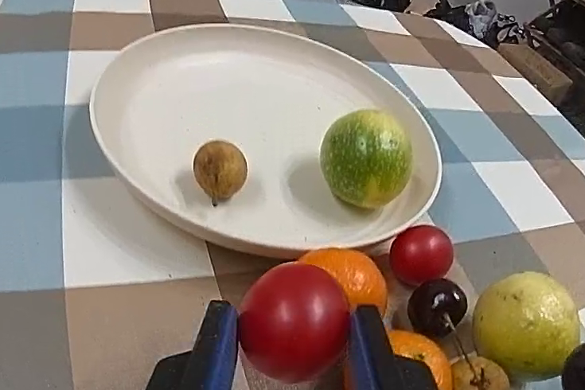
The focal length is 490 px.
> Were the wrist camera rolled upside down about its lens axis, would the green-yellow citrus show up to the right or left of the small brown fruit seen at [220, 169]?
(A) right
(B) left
B
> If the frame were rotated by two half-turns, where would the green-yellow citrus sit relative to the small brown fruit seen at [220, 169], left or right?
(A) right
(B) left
A
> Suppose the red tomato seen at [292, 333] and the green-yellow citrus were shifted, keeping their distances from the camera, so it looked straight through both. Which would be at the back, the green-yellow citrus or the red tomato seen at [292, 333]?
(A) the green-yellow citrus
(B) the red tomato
A
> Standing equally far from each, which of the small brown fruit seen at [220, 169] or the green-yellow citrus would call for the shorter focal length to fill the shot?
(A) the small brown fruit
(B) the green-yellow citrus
B
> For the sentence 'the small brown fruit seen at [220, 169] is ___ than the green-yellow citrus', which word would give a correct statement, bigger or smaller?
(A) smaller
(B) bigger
A
